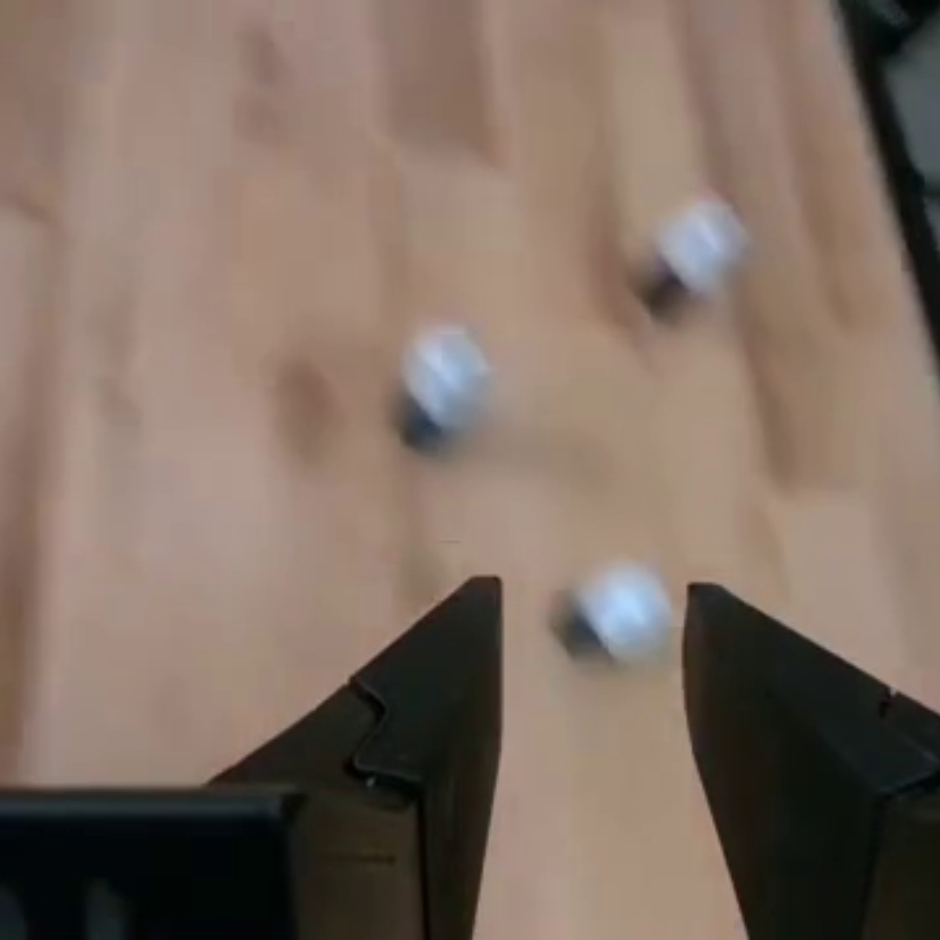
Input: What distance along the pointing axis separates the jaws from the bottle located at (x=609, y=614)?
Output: About 9.5 cm.
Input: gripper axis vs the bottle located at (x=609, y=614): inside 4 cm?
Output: no
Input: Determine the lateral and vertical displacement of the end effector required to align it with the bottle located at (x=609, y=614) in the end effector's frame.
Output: 0.9 cm to the right, 5.1 cm down.
